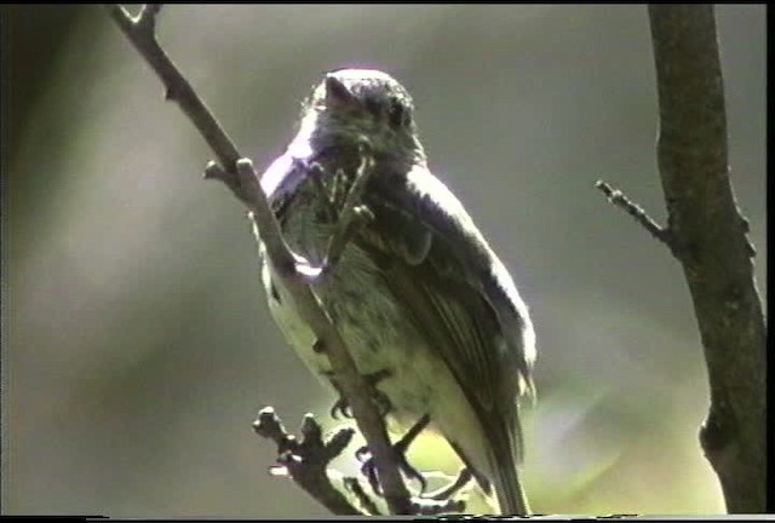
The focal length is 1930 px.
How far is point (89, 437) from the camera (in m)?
0.54
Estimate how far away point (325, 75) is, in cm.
50.6
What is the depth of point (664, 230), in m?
0.42
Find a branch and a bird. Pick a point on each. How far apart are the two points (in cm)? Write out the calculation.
Branch: at (274, 247), depth ≈ 40.1 cm
Bird: at (402, 279), depth ≈ 47.6 cm
Offset across the image ≈ 2.8 cm
Depth offset = 47.6 - 40.1 = 7.5 cm
Distance = √(offset across the image² + depth offset²) = √(2.8² + 7.5²) = 8.0 cm
